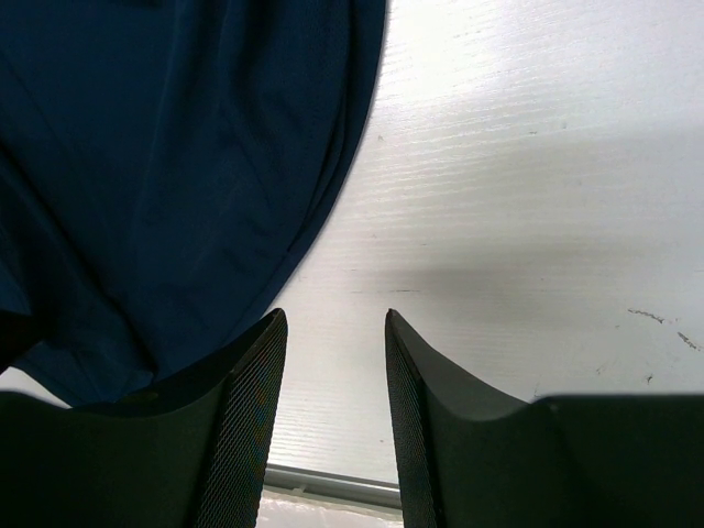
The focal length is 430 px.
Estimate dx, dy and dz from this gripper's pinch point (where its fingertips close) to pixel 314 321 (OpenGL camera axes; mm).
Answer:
(-17, -15, -114)

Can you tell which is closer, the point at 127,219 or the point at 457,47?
the point at 457,47

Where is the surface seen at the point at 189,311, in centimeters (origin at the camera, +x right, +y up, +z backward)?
(-10.8, -2.7, -28.6)

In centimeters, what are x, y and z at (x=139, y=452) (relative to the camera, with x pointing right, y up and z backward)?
(-2.5, -2.1, -5.0)

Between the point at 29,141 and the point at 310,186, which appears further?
the point at 29,141

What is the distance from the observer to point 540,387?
23.2cm

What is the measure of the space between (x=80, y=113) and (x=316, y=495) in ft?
1.03

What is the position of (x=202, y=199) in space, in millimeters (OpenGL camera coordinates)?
(-84, 40, -241)

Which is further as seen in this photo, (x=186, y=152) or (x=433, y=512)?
(x=186, y=152)

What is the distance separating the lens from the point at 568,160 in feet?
0.59

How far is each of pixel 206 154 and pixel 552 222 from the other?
0.18 m

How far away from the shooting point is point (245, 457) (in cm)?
9.4

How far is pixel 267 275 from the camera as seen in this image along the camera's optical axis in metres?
0.25

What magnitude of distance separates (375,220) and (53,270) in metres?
0.25

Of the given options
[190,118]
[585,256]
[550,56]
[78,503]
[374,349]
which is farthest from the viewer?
[374,349]

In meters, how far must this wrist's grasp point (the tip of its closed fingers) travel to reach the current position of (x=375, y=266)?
0.09

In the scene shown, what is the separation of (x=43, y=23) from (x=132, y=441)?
26.8 cm

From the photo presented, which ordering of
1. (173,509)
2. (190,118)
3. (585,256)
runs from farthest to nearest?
(190,118)
(585,256)
(173,509)

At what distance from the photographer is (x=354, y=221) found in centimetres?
22.4

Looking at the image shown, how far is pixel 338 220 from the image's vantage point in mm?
227

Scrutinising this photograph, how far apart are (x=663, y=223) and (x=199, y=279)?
245 mm

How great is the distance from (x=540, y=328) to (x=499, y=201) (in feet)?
0.23

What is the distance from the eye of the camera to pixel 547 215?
0.19 m

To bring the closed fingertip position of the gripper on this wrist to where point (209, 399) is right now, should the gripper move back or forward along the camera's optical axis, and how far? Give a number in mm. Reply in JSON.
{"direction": "back", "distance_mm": 74}

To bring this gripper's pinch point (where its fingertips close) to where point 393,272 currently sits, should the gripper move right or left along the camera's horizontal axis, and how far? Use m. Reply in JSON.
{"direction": "right", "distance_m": 0.028}

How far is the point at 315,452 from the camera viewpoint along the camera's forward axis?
319 millimetres

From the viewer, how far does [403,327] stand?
12.7cm
